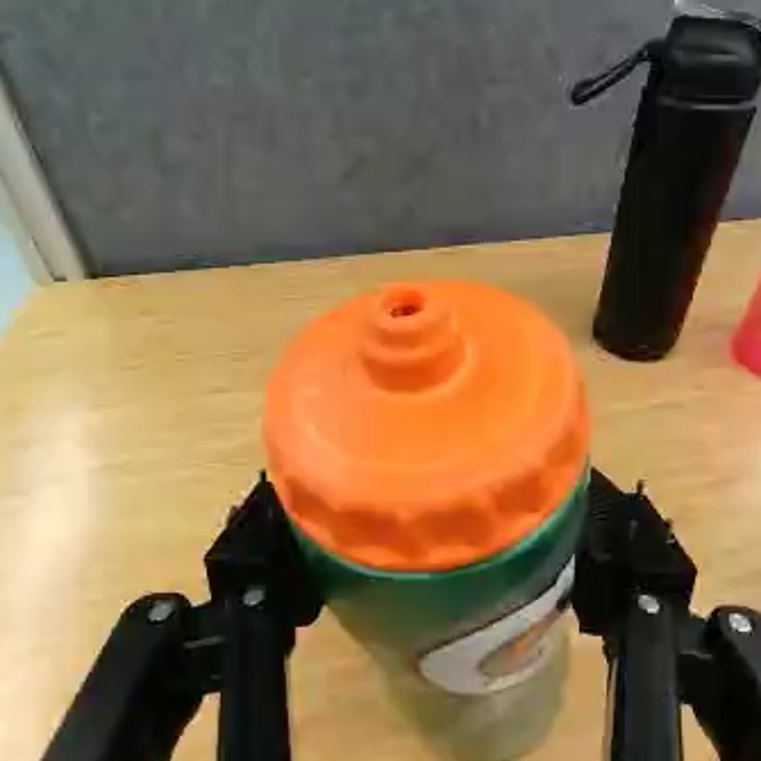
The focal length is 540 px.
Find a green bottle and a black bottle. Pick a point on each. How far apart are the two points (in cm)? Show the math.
Green bottle: at (444, 582), depth ≈ 9.6 cm
Black bottle: at (682, 187), depth ≈ 37.2 cm
Difference across the image ≈ 22.9 cm
Depth difference = 37.2 - 9.6 = 27.6 cm
Straight-line distance = √(difference across the image² + depth difference²) = √(22.9² + 27.6²) = 35.9 cm
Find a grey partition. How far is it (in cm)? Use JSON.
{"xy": [405, 28], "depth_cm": 49.3}
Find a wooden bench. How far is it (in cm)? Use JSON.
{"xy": [67, 550], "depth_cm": 31.9}
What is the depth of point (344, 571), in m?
0.100
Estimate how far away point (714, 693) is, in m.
0.113
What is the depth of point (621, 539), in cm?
14.2
